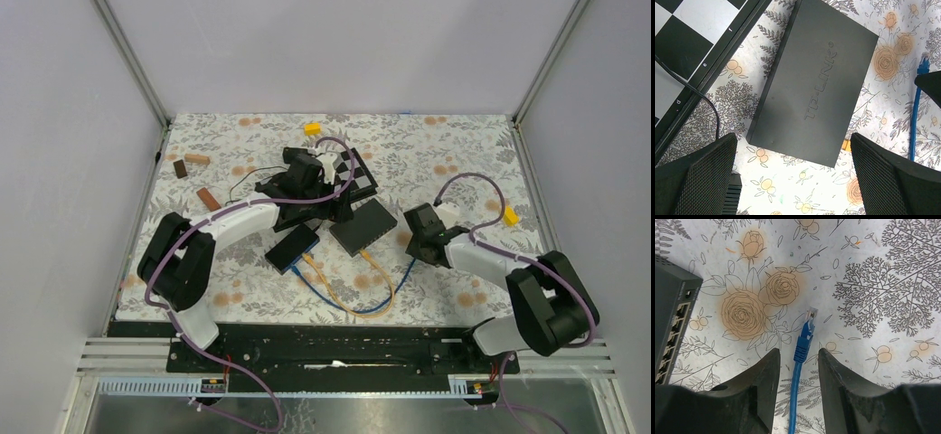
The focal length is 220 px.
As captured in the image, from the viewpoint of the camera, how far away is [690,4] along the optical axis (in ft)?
0.537

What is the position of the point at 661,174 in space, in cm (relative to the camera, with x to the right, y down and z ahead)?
(-4.9, 2.4, 7.6)

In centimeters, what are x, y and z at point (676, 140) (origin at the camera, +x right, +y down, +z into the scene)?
(-11.4, 3.1, 20.1)

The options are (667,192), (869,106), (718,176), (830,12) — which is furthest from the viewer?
(869,106)

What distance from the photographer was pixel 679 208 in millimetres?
76

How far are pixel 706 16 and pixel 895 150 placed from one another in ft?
0.924

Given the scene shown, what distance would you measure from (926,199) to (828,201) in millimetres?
224

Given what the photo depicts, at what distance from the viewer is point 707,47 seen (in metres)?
0.171

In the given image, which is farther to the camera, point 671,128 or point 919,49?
point 919,49

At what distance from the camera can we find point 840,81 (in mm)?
233

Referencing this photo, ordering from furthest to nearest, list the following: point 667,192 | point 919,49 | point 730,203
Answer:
1. point 919,49
2. point 730,203
3. point 667,192

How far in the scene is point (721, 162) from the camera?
0.118 m

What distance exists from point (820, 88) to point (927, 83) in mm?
145

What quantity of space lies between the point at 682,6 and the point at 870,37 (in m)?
0.187

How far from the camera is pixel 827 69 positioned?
0.226m

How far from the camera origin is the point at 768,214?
0.793 ft

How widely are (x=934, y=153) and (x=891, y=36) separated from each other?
0.194 meters

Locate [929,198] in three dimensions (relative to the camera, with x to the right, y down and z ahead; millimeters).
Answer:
(39, 27, 63)

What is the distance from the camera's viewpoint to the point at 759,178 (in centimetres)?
23.4

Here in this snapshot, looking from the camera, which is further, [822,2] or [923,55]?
[923,55]

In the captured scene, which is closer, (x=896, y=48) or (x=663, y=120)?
(x=663, y=120)

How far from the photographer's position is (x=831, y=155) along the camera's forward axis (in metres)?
0.236

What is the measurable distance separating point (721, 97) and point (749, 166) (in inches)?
3.07
